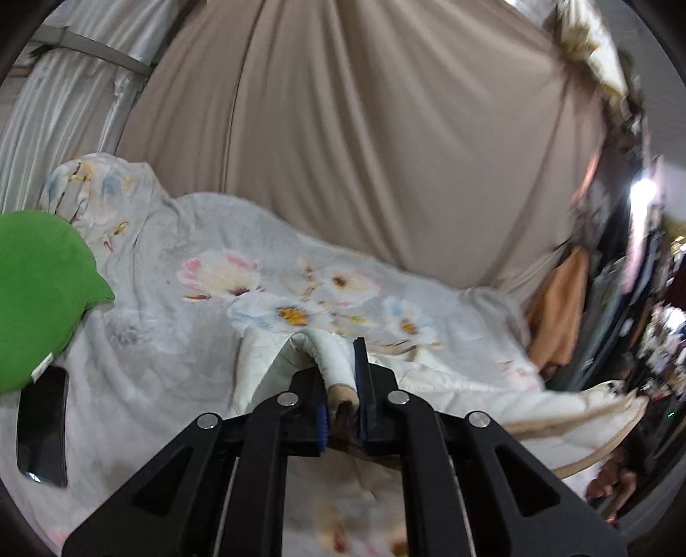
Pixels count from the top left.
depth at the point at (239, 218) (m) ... 0.646
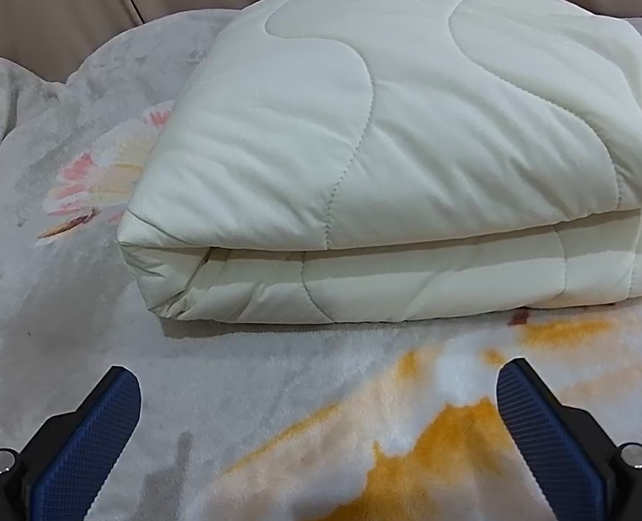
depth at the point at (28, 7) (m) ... 0.466
